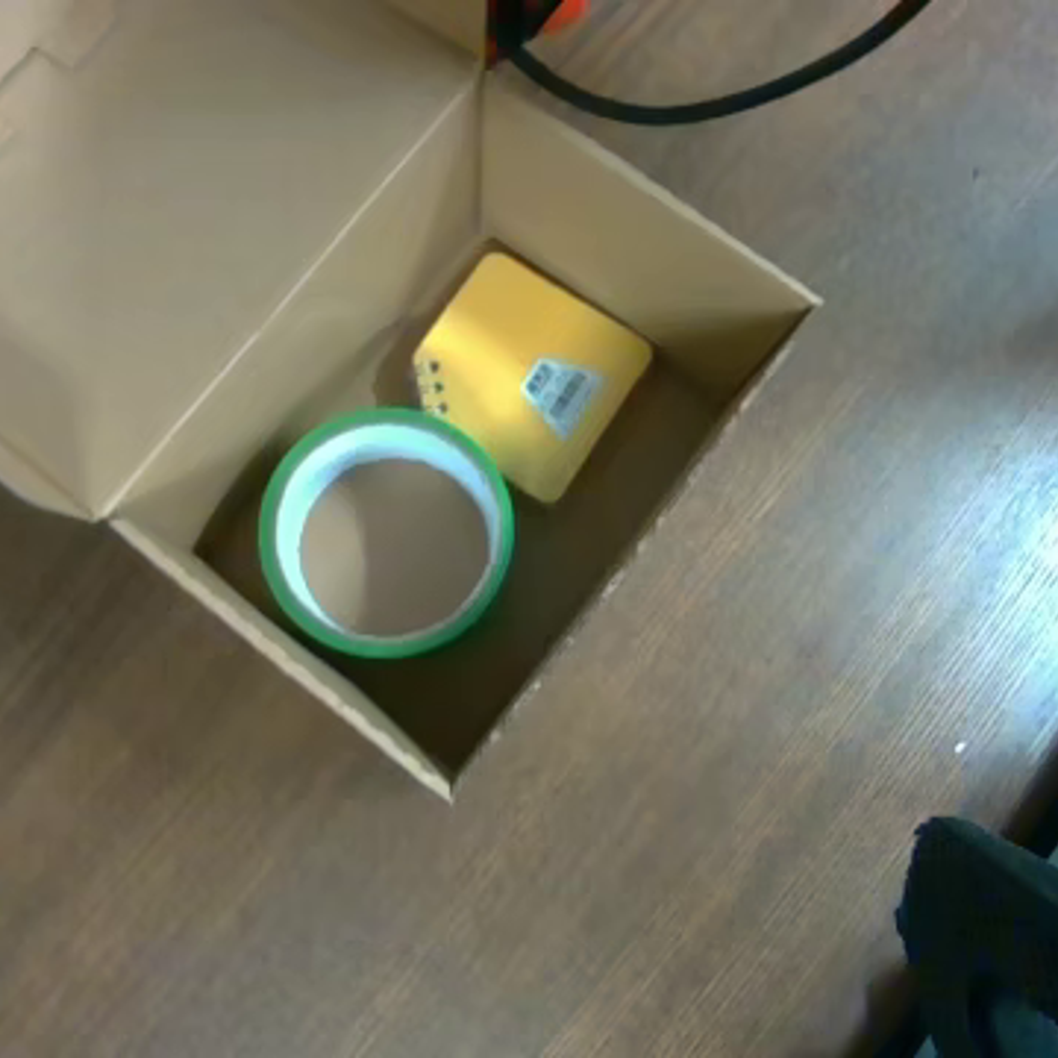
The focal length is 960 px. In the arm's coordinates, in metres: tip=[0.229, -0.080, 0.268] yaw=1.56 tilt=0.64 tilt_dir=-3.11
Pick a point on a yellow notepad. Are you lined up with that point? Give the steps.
Yellow notepad: at (530, 362)
Where the gripper would land, going straight down: (468, 750)
Offset right in the picture ≈ 0.023 m
Offset up in the picture ≈ 0.152 m
Picture right, in the arm's axes = (cos(yaw), sin(yaw)) = (cos(1.56), sin(1.56)) = (0.011, 1.000)
Picture up, in the arm's axes = (-sin(yaw), cos(yaw)) = (-1.000, 0.011)
Move = offset right × picture right + offset up × picture up = 0.023 × (0.011, 1.000) + 0.152 × (-1.000, 0.011) = (-0.152, 0.025) m
New position = tip + move = (0.229, -0.080) + (-0.152, 0.025) = (0.077, -0.055) m
Distance to move = √((-0.152)² + 0.025²) = 0.154 m
Lined up (within 0.02 m)? 0.154 ≥ 0.02, so no
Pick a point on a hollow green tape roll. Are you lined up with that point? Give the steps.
Hollow green tape roll: at (374, 436)
Where the gripper would land, going straight down: (468, 750)
Offset right in the picture ≈ -0.034 m
Offset up in the picture ≈ 0.112 m
Picture right, in the arm's axes = (cos(yaw), sin(yaw)) = (cos(1.56), sin(1.56)) = (0.011, 1.000)
Picture up, in the arm's axes = (-sin(yaw), cos(yaw)) = (-1.000, 0.011)
Move = offset right × picture right + offset up × picture up = -0.034 × (0.011, 1.000) + 0.112 × (-1.000, 0.011) = (-0.112, -0.033) m
New position = tip + move = (0.229, -0.080) + (-0.112, -0.033) = (0.117, -0.113) m
Distance to move = √((-0.112)² + (-0.033)²) = 0.117 m
Lined up (within 0.02 m)? 0.117 ≥ 0.02, so no
